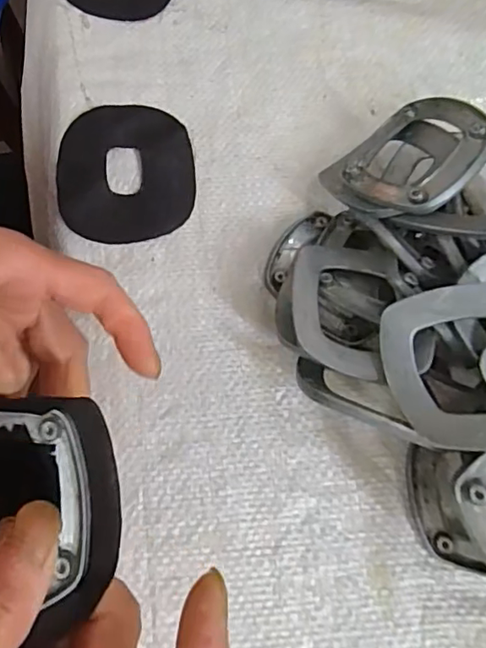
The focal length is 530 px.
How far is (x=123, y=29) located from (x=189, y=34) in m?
0.04

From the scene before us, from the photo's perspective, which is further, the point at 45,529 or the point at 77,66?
the point at 77,66

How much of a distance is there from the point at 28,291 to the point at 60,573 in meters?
0.09

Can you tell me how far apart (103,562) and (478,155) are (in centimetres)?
21.5

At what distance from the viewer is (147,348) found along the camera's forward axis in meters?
0.21

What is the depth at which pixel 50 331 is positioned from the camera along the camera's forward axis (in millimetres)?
216

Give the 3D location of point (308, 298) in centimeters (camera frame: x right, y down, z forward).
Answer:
(2.5, -1.6, 25.5)

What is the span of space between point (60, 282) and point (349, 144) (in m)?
0.19

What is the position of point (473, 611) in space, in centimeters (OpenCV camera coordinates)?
(8.5, 10.5, 28.3)

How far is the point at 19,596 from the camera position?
17.2 cm

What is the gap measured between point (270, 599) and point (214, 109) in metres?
0.23

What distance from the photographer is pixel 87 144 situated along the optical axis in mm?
271

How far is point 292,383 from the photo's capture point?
282 millimetres

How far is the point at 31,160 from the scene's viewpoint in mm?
325

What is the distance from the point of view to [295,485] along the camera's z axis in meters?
0.28

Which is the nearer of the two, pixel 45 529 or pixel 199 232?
pixel 45 529

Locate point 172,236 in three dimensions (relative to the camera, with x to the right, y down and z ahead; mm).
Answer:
(-40, -49, 278)

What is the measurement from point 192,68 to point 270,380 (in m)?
0.18

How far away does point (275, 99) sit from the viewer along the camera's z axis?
0.987 ft

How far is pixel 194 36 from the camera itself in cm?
29.6
